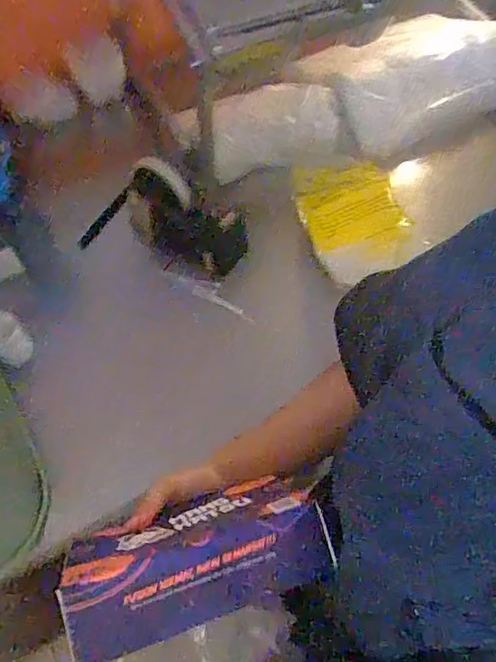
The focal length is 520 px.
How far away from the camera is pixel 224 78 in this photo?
0.649 m

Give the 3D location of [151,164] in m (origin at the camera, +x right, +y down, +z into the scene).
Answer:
(-0.119, -0.205, 0.637)

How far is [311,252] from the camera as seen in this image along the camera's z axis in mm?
662

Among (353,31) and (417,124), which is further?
(417,124)

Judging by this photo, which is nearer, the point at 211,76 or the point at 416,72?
the point at 211,76

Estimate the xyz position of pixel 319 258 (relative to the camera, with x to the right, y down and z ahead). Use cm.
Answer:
(9.2, -9.3, 66.0)

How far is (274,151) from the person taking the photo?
2.371ft

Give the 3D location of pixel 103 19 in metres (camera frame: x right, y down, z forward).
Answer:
(-0.188, -0.405, 0.670)

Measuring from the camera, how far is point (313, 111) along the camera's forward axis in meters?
0.716

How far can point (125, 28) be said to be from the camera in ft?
2.220

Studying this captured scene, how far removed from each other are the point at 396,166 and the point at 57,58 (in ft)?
1.707

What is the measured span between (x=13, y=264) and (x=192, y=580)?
18.19 inches

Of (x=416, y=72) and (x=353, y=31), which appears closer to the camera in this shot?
(x=353, y=31)

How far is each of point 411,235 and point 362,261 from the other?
0.067 m

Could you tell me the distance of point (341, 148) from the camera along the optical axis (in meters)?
0.746

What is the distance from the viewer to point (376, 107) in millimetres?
732

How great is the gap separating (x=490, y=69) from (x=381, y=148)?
20.5 cm

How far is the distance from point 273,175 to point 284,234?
11.3cm

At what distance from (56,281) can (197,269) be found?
180 millimetres

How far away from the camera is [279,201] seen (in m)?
0.716

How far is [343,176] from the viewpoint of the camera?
74.5 centimetres
